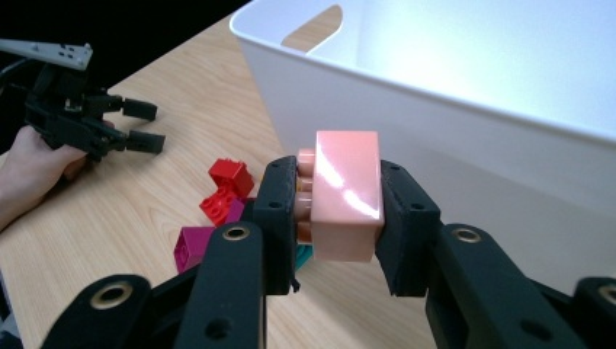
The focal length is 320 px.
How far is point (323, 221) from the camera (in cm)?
8.8
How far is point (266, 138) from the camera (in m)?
0.357
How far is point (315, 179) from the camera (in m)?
0.096
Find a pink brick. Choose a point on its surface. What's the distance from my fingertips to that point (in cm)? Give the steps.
Where the fingertips would meet: pixel (332, 192), depth: about 11.2 cm
Pink brick: pixel (346, 192), depth: about 9.2 cm
Ahead = object depth - fingertip depth = 9.2 - 11.2 = -2.0 cm
Right of the fingertips: about 0.3 cm
Down from the fingertips: about -0.1 cm
Straight-line distance = sqrt(ahead^2 + right^2 + down^2) = sqrt((-2.0)^2 + 0.3^2 + (-0.1)^2) = 2.0 cm
